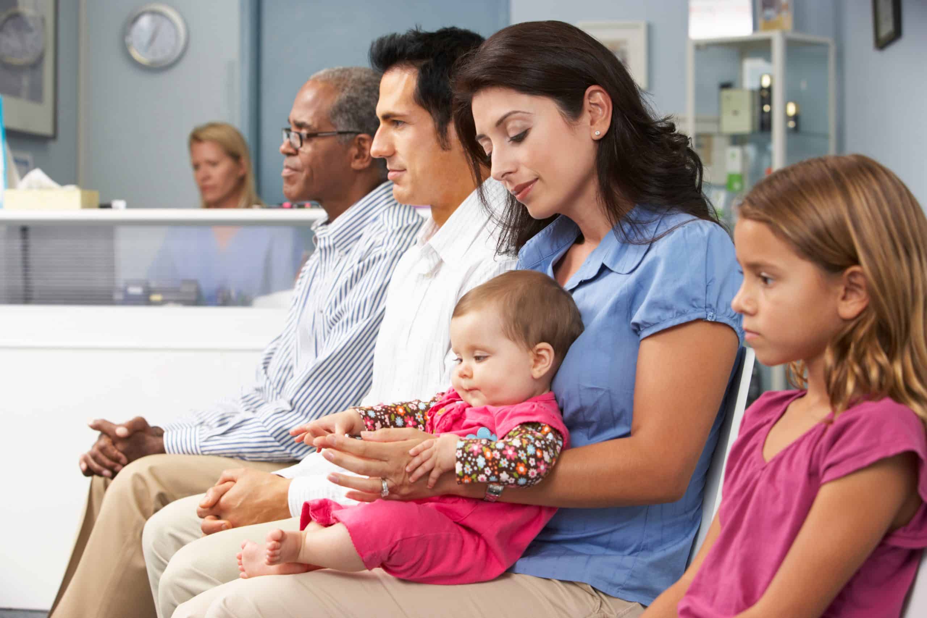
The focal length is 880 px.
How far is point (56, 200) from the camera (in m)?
2.494
